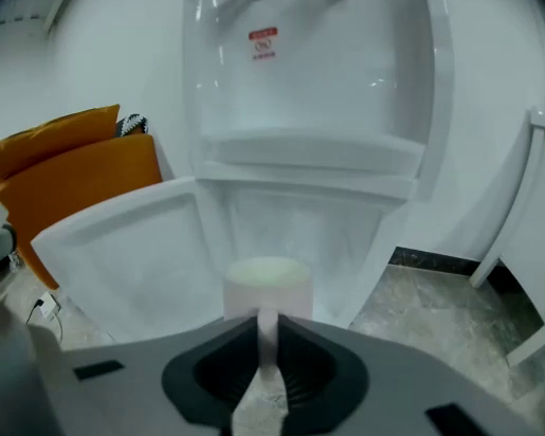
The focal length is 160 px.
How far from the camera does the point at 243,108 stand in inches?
7.07

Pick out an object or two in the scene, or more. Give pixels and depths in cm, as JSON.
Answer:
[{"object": "handle", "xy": [268, 333], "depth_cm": 9.3}]

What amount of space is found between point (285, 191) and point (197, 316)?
14.24 inches

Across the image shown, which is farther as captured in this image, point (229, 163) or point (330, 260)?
point (330, 260)

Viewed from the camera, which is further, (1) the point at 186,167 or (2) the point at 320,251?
(1) the point at 186,167

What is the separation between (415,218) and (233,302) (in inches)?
25.92

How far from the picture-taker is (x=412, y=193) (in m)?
0.145

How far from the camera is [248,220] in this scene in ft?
0.955

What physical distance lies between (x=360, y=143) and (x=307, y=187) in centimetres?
9.3

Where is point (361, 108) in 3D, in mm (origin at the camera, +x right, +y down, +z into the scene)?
(93, -118, 143)

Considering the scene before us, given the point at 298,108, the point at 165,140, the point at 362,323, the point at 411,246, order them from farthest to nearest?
1. the point at 165,140
2. the point at 411,246
3. the point at 362,323
4. the point at 298,108

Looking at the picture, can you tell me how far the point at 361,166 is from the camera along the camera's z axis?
0.444ft

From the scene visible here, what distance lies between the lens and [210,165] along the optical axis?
0.655 feet

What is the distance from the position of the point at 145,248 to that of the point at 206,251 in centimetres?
11.0

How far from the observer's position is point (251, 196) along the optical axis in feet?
0.840

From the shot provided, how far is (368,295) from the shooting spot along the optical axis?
0.262m

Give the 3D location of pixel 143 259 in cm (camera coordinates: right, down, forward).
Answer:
(-21.5, 6.4, 21.4)

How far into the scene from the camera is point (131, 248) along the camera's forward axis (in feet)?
0.644
